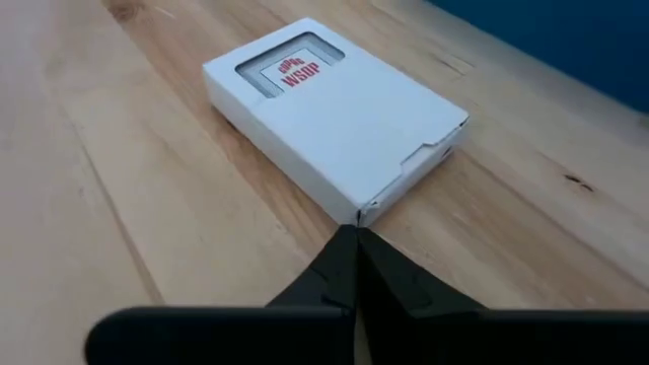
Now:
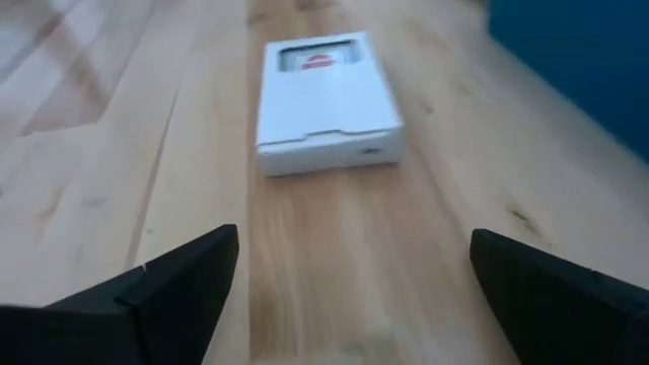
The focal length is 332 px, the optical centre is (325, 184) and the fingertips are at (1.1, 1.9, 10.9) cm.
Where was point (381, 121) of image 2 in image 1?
[454, 116]
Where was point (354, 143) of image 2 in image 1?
[439, 152]
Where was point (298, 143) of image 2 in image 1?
[398, 179]
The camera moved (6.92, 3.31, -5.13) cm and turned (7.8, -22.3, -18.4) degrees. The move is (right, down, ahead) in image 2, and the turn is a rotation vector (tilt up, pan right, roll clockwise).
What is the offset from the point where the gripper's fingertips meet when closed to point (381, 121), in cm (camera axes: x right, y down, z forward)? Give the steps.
Match in image 1: (454, 116)
Lens distortion: small
Without the rotation = (454, 116) rotated by (-7.8, 22.3, 18.4) degrees = (649, 230)
Shift in x = 649 − 381 = 268 px
Pixels from centre = 649 − 325 = 324 px
Depth = (focal length × move right − pixels from centre × move ahead) ÷ shift = (332 × 6.92 − 324 × (-5.13)) ÷ 268 = (2297.44 − (-1662.12)) ÷ 268 = 3959.56 ÷ 268 = 14.8 cm
Right of the camera = (x − centre x) × depth ÷ focal length = (381 − 325) × 14.8 ÷ 332 = 2.5 cm
Down from the camera = (y − centre y) × depth ÷ focal length = (121 − 184) × 14.8 ÷ 332 = -2.8 cm
From the fingertips = (right, down, depth) − fingertips = (2.5, -2.8, 14.8) − (1.1, 1.9, 10.9) = (1.4, -4.7, 3.9) cm
Between the fingers? no
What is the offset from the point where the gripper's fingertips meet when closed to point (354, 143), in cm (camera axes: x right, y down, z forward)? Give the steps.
Match in image 1: (439, 152)
Lens distortion: small
Without the rotation = (439, 152) rotated by (-7.8, 22.3, 18.4) degrees = (613, 267)
Shift in x = 613 − 354 = 259 px
Pixels from centre = 613 − 325 = 288 px
Depth = (focal length × move right − pixels from centre × move ahead) ÷ shift = (332 × 6.92 − 288 × (-5.13)) ÷ 259 = (2297.44 − (-1477.44)) ÷ 259 = 3774.88 ÷ 259 = 14.6 cm
Right of the camera = (x − centre x) × depth ÷ focal length = (354 − 325) × 14.6 ÷ 332 = 1.3 cm
Down from the camera = (y − centre y) × depth ÷ focal length = (143 − 184) × 14.6 ÷ 332 = -1.8 cm
From the fingertips = (right, down, depth) − fingertips = (1.3, -1.8, 14.6) − (1.1, 1.9, 10.9) = (0.2, -3.7, 3.7) cm
Between the fingers? no
